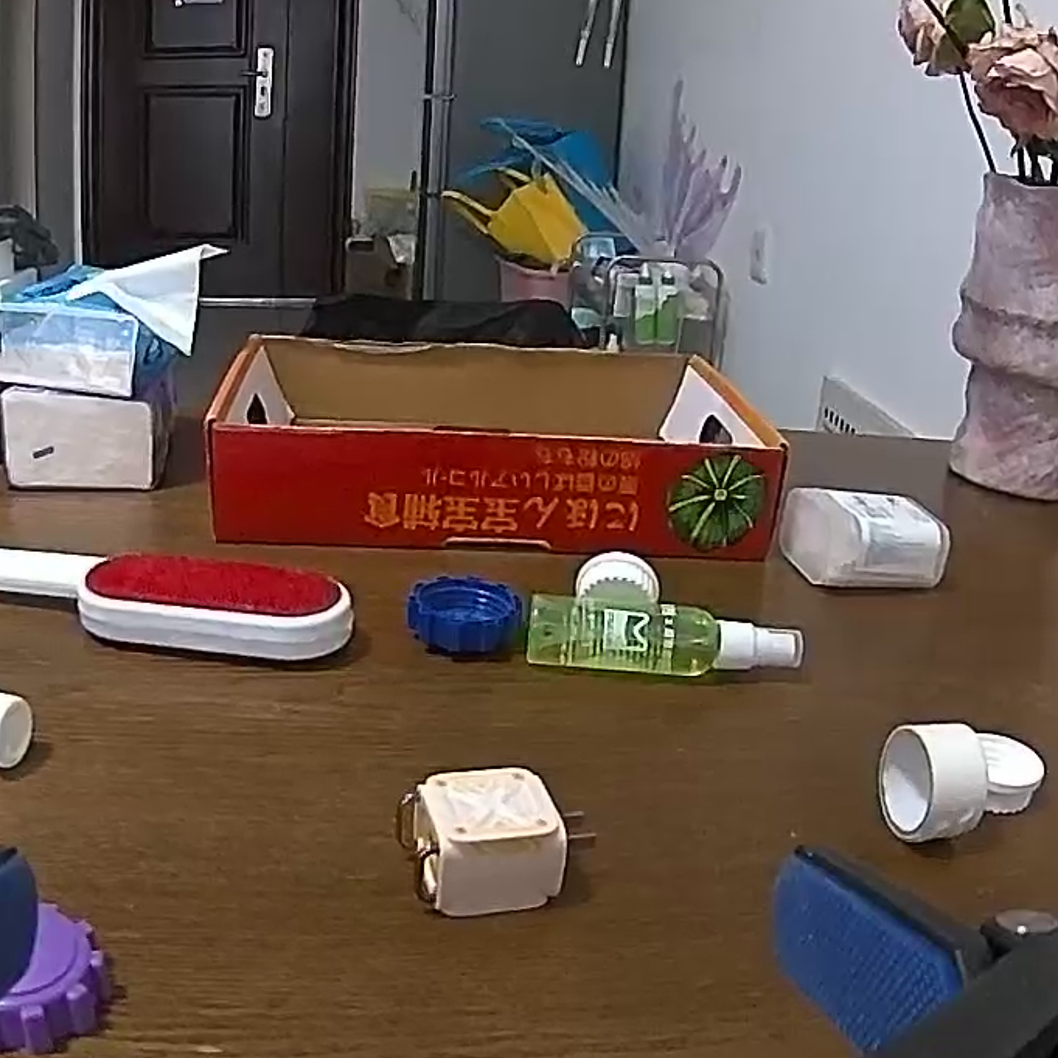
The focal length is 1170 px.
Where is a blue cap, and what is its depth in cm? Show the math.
Position in the image: (462, 616)
Edges: (406, 617), (522, 617)
Size in the image = 522 - 406 = 116 px
Physical size ≈ 5.4 cm
Depth = focal length * physical size / size in the image = 1170 * 5.4 / 116 = 54.5 cm
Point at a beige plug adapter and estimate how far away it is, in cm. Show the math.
Position in the image: (488, 841)
Edges: (483, 770), (496, 915)
Size in the image = sqrt((496 - 483)^2 + (915 - 770)^2) = 146 px
Physical size ≈ 4.9 cm
Depth = focal length * physical size / size in the image = 1170 * 4.9 / 146 = 39.3 cm
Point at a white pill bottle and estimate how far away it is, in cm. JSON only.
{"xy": [866, 538], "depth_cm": 60.8}
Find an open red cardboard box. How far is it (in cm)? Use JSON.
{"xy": [493, 499], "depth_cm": 64.1}
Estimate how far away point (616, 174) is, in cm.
315.8
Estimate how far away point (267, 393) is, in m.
0.793
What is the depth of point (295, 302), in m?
4.944
